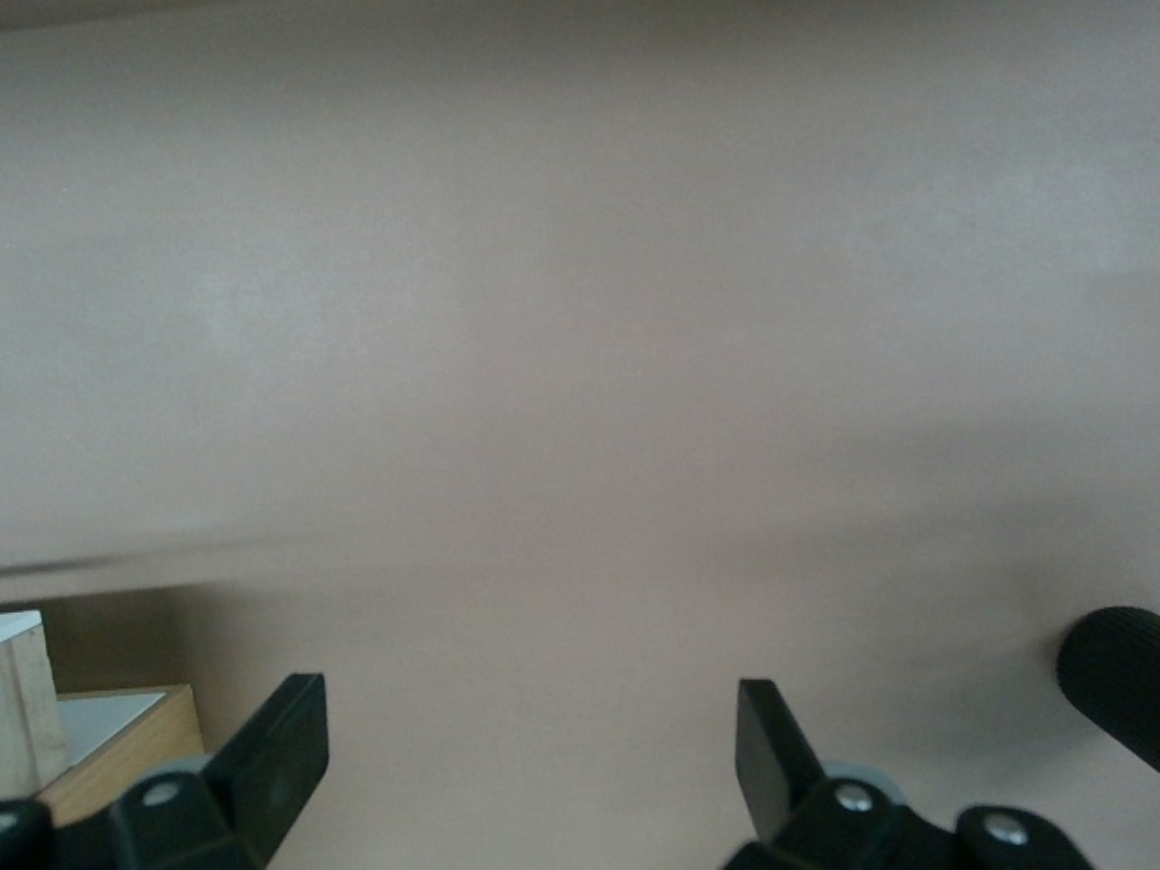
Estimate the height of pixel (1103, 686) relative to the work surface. Approx. 4.1 cm
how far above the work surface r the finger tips Approx. 38.2 cm
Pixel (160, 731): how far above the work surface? Approx. 4.1 cm
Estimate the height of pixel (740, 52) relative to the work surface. Approx. 0.0 cm
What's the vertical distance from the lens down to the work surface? Approx. 53.6 cm
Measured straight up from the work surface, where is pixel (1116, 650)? Approx. 4.0 cm
